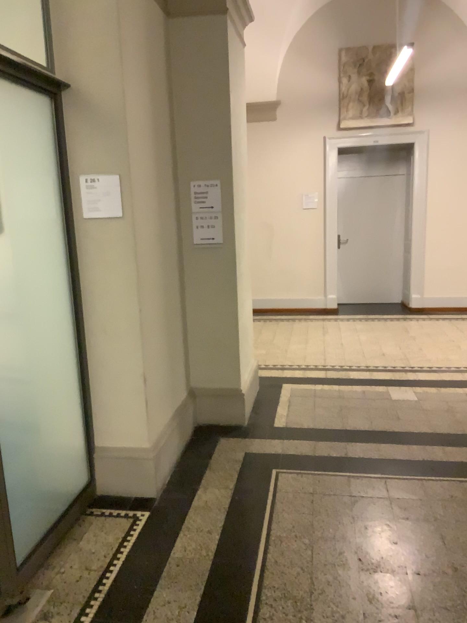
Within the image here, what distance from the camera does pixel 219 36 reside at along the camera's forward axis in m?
3.32

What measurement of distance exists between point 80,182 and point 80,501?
1.67 metres

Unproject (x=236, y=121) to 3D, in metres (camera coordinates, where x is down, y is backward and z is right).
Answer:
(-1.29, -3.68, 0.02)

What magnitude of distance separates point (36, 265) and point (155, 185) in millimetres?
1012

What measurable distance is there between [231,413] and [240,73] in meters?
2.49

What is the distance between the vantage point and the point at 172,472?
3.11 m

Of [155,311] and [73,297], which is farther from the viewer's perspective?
[155,311]

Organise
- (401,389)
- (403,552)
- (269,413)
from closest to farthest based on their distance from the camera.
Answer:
(403,552)
(269,413)
(401,389)

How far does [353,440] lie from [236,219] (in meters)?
1.73

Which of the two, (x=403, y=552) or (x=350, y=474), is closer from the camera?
(x=403, y=552)

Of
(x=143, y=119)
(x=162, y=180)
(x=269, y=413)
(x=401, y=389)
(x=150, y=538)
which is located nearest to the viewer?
(x=150, y=538)

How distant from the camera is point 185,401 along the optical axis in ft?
11.5

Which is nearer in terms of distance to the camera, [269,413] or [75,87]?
[75,87]

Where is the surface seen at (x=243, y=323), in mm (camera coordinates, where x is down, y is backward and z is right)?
(139, -3803, 78)

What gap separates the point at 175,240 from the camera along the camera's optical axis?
3.45 m

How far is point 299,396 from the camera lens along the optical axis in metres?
4.26

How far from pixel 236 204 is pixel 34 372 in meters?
1.99

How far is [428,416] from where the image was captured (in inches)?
149

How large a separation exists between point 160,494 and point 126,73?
2209 mm

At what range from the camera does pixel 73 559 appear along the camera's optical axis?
237cm

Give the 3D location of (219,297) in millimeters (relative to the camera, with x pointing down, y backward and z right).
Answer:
(-55, -3719, -97)

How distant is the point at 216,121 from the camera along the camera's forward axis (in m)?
3.44

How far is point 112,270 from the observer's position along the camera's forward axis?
107 inches
